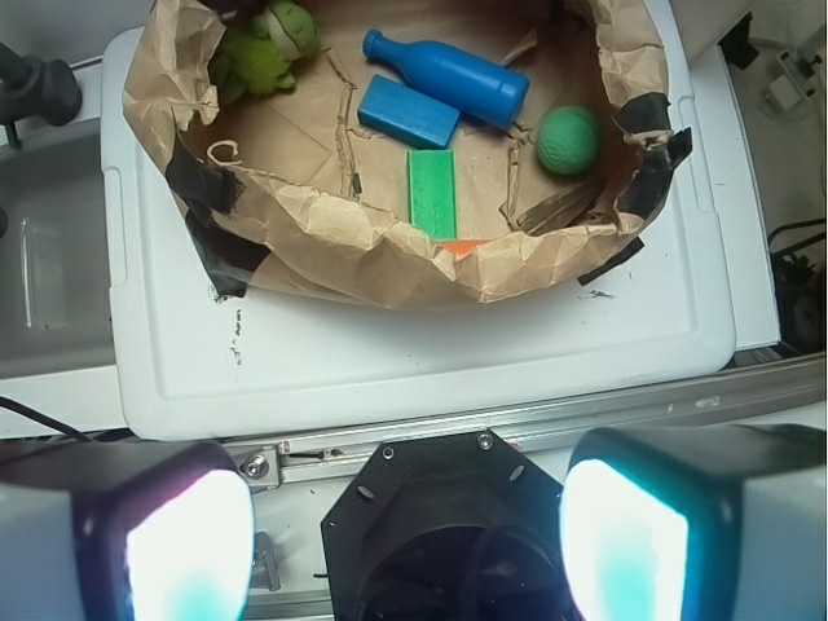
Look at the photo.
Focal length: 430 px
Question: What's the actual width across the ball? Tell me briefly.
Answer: In reality, the ball is 3.8 centimeters wide.

